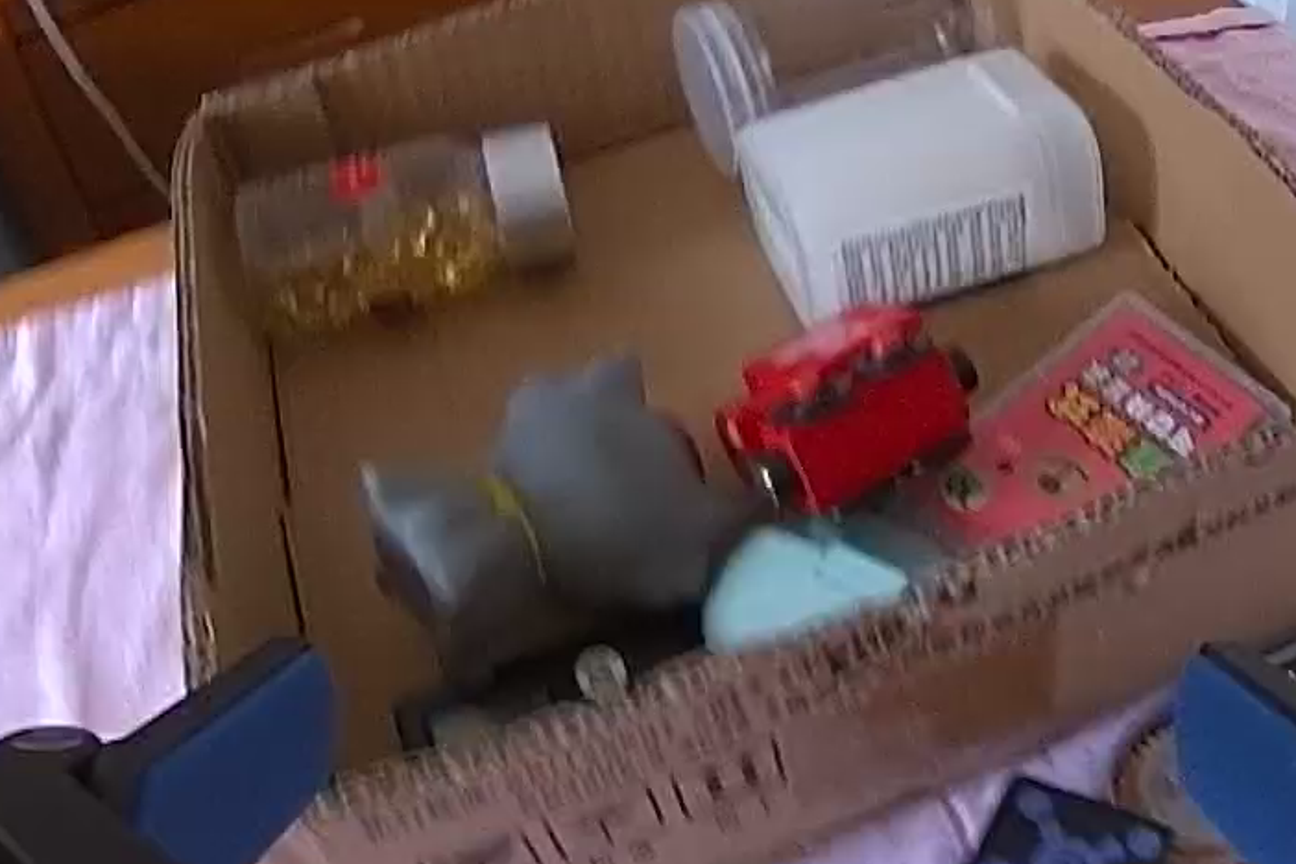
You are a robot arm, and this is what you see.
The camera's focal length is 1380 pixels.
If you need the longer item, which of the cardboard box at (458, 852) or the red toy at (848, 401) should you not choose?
The red toy

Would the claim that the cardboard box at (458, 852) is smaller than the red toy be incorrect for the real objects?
Yes

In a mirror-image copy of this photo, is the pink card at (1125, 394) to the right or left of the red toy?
Left

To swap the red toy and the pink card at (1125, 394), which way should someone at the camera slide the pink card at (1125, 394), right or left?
Left

